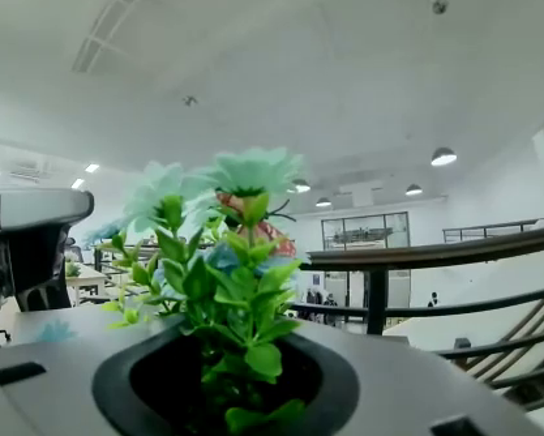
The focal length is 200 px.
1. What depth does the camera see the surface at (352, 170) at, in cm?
666.2
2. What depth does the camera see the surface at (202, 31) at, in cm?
183.0
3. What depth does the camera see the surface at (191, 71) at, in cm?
241.0
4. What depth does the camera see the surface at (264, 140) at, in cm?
479.4
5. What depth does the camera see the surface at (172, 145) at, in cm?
324.3
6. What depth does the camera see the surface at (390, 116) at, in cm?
396.0
